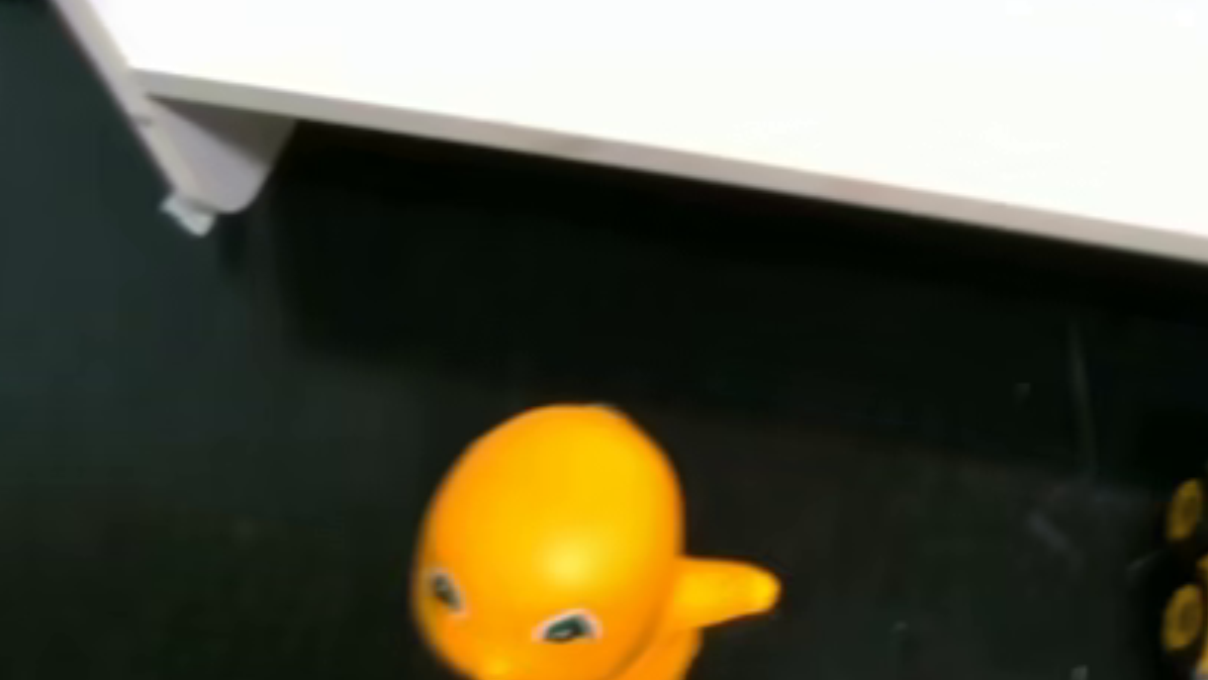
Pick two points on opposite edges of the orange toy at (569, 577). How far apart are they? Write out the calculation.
True size ≈ 6.6 cm
Endpoints: (473, 678), (671, 473)
Size in pixels = √((671 − 473)² + (678 − 473)²) = 285 px
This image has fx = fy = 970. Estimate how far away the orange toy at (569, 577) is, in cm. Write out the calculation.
Distance = focal length × true size ÷ size in pixels = 970 × 6.6 ÷ 285 = 22.5 cm
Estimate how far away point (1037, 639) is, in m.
0.33
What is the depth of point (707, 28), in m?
0.35
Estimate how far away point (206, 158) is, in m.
0.40
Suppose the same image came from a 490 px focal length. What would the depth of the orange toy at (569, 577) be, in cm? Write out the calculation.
Distance = focal length × true size ÷ size in pixels = 490 × 6.6 ÷ 285 = 11.3 cm
